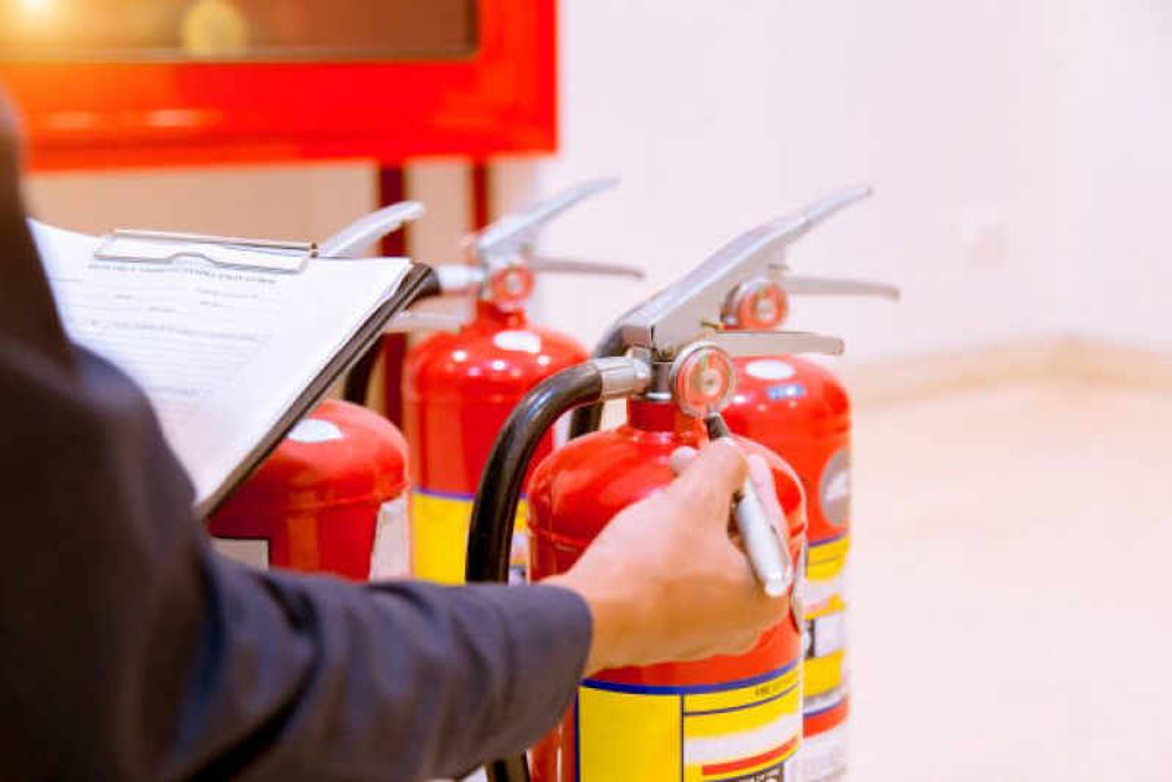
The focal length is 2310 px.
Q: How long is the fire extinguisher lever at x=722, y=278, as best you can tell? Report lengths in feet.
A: Around 0.6 feet
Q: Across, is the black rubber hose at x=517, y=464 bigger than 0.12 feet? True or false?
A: False
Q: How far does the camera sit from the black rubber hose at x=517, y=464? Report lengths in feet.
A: Around 4.3 feet
